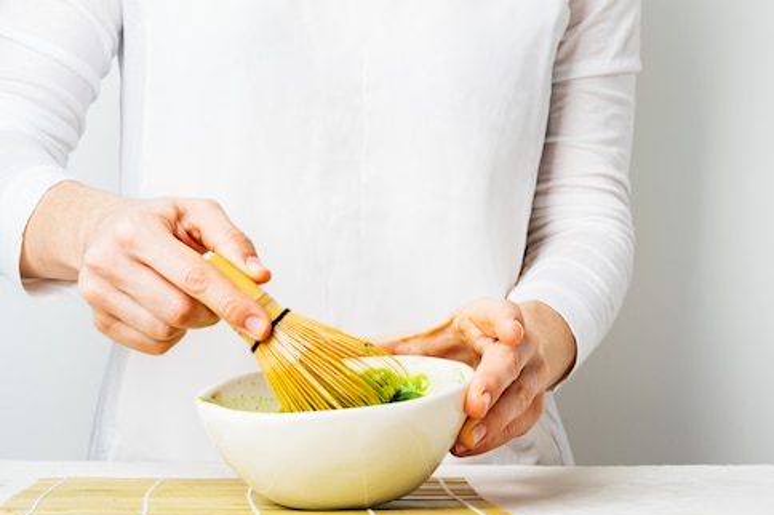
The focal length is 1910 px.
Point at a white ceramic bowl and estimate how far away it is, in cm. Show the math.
Pixel: (336, 439)
Edges: (218, 448), (458, 429)
Apparent span = sqrt((458 - 218)^2 + (448 - 429)^2) = 241 px
True span: about 12.2 cm
Distance from the camera = focal length * true span / apparent span = 1910 * 12.2 / 241 = 96.7 cm
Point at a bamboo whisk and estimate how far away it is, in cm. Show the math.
Pixel: (312, 357)
Edges: (205, 256), (384, 402)
Apparent span = sqrt((384 - 205)^2 + (402 - 256)^2) = 231 px
True span: about 12.0 cm
Distance from the camera = focal length * true span / apparent span = 1910 * 12.0 / 231 = 99.2 cm
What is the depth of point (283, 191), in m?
1.257
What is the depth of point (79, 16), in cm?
124.4
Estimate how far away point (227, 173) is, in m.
1.254
